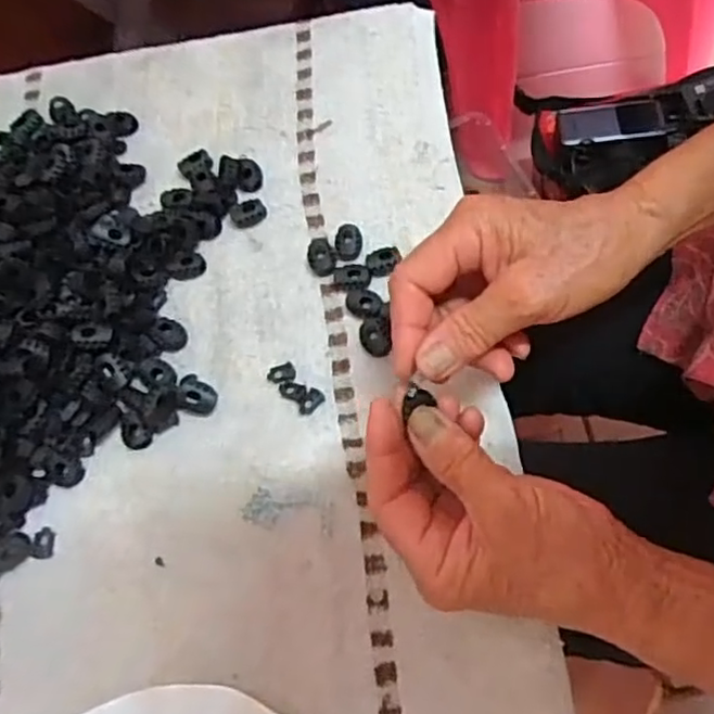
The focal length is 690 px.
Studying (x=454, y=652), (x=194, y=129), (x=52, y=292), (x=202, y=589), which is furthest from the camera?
(x=194, y=129)

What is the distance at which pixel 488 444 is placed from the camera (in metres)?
0.385

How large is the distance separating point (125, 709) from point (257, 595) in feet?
0.237

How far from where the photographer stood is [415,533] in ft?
1.011

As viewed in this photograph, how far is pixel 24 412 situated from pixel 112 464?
5.4 centimetres

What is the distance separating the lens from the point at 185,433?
423 mm

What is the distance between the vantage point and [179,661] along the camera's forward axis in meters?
0.381

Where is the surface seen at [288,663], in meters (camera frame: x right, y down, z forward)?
(-0.031, 0.150, 0.372)

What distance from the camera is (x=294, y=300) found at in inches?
17.17

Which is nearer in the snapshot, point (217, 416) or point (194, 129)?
point (217, 416)

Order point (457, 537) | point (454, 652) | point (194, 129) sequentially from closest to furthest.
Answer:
point (457, 537), point (454, 652), point (194, 129)

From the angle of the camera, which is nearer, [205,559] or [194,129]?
[205,559]

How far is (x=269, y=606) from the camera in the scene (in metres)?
0.382

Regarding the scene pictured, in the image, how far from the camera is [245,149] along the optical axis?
47.3cm

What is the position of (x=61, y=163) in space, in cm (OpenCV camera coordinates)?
(-18.7, -12.8, 47.1)

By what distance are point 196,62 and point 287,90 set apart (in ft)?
0.266

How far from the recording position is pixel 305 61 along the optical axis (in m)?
0.495

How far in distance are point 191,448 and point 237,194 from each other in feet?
0.540

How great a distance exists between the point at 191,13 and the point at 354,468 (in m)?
1.108

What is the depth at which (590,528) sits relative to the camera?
0.289 meters

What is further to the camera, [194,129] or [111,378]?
[194,129]

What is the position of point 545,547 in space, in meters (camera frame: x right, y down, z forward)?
(0.078, 0.076, 0.281)
